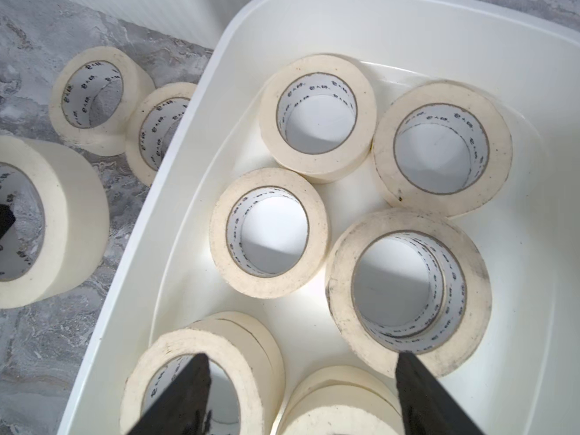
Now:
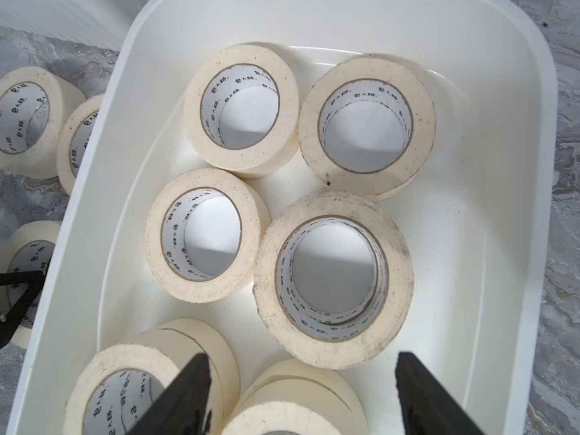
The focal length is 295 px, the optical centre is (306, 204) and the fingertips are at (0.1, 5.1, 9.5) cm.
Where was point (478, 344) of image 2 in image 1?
[543, 376]
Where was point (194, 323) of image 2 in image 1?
[246, 317]
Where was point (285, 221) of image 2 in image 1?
[366, 230]
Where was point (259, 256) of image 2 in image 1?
[335, 261]
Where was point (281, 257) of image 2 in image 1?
[356, 265]
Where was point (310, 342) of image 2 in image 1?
[383, 351]
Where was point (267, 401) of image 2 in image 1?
[334, 404]
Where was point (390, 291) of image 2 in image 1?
[467, 312]
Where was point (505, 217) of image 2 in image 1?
out of view
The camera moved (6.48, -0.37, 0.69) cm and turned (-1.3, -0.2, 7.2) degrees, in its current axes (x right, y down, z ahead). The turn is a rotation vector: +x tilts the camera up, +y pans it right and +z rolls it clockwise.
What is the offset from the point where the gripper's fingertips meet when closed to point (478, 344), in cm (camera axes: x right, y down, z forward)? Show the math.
In image 1: (543, 376)
Lens distortion: small
Without the rotation = (543, 376) rotated by (1.3, 0.2, -7.2) degrees = (561, 337)
Shift in x = 561 - 478 = 83 px
Pixels from centre = 561 - 306 = 255 px
Depth = (focal length * move right - pixels from centre * move ahead) / shift = (295 * 6.48 - 255 * 0.69) / 83 = (1911.6 - 175.95) / 83 = 1735.65 / 83 = 20.9 cm
Right of the camera: about 12.3 cm
Down from the camera: about 9.3 cm
From the fingertips = (right, down, depth) - fingertips = (12.3, 9.3, 20.9) - (0.1, 5.1, 9.5) = (12.2, 4.2, 11.4) cm
Between the fingers? no
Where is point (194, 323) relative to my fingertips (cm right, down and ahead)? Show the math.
In image 1: (246, 317)
Lens distortion: small
Without the rotation = (246, 317) rotated by (1.3, 0.2, -7.2) degrees = (262, 316)
Shift in x = 262 - 194 = 68 px
Pixels from centre = 262 - 306 = -44 px
Depth = (focal length * move right - pixels from centre * move ahead) / shift = (295 * 6.48 - (-44) * 0.69) / 68 = (1911.6 - (-30.36)) / 68 = 1941.96 / 68 = 28.6 cm
Right of the camera: about -10.8 cm
Down from the camera: about 10.7 cm
From the fingertips = (right, down, depth) - fingertips = (-10.8, 10.7, 28.6) - (0.1, 5.1, 9.5) = (-10.9, 5.6, 19.1) cm
Between the fingers? no
